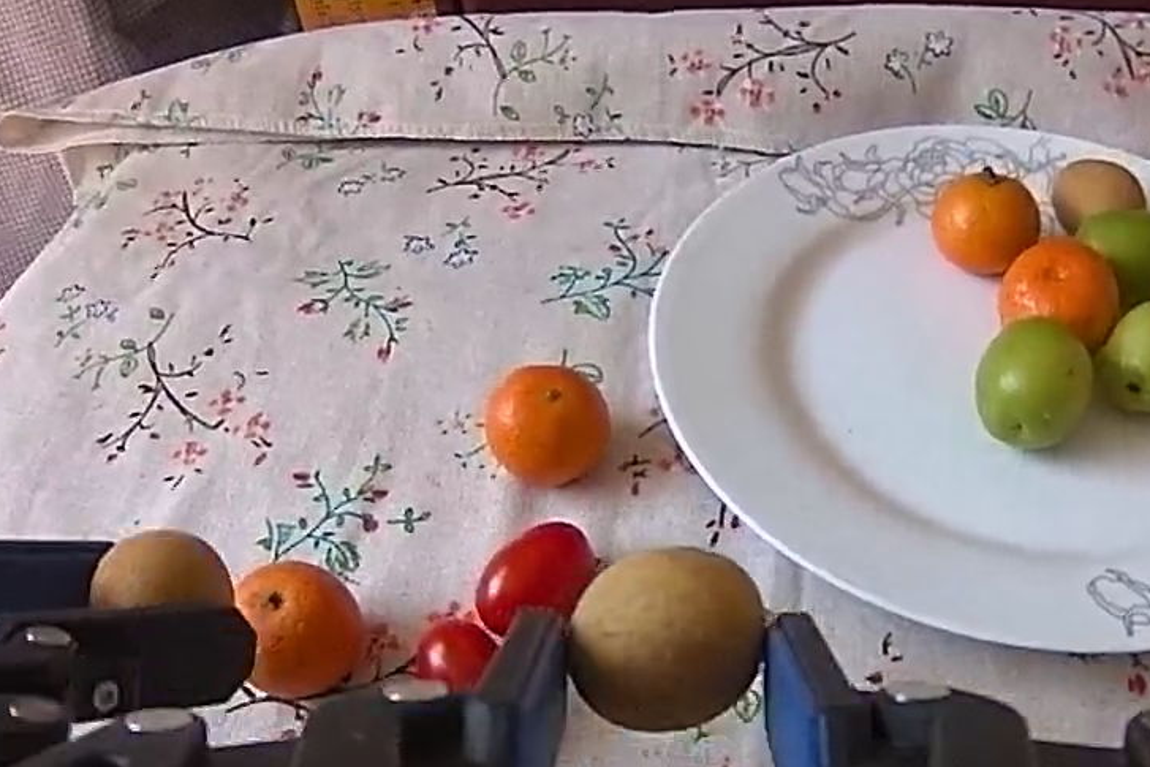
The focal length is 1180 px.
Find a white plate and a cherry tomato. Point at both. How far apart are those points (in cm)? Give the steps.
White plate: at (818, 337), depth ≈ 31.8 cm
Cherry tomato: at (546, 566), depth ≈ 25.6 cm
Difference in the image plane ≈ 8.5 cm
Depth difference = 31.8 - 25.6 = 6.2 cm
Straight-line distance = √(difference in the image plane² + depth difference²) = √(8.5² + 6.2²) = 10.5 cm
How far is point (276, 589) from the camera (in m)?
0.245
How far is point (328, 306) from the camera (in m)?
0.352
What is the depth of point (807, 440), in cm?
28.8
